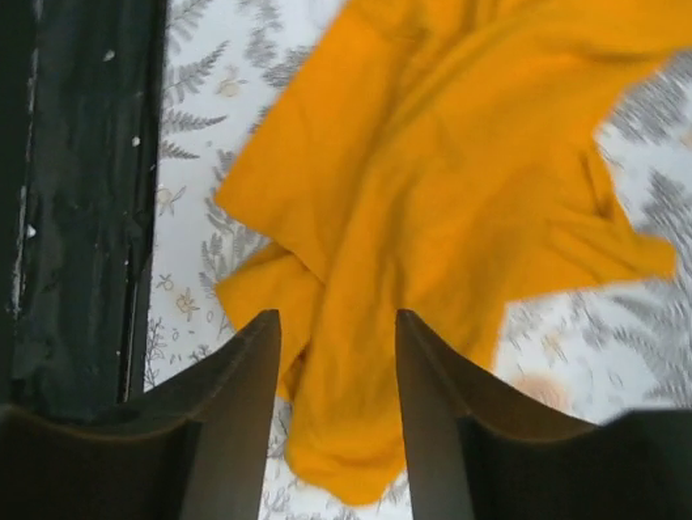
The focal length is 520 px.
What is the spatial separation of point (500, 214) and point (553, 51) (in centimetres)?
9.7

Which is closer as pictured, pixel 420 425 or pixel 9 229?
pixel 420 425

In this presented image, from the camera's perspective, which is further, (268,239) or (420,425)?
(268,239)

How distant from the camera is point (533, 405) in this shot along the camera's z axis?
81mm

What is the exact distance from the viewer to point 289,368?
302 millimetres

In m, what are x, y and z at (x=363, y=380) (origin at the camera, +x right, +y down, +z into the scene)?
(0.010, 0.070, 0.301)

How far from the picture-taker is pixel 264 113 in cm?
29.9

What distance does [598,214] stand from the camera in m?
0.310

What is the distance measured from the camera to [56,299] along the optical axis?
0.300 m

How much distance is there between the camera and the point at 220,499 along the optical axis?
0.076 meters

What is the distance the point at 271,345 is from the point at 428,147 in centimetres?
20.1

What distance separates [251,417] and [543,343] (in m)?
0.257

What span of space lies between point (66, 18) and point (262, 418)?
0.287 metres

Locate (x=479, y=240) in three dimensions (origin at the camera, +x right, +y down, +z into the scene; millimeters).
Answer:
(79, -12, 304)

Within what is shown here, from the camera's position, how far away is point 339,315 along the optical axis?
0.996 ft

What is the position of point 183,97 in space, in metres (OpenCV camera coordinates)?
(-0.094, -0.094, 0.296)

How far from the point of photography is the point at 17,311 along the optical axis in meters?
0.299

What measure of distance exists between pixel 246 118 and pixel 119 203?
8.9cm

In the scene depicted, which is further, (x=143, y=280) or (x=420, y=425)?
(x=143, y=280)

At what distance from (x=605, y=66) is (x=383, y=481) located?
274mm

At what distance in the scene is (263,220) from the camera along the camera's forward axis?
29.6 centimetres
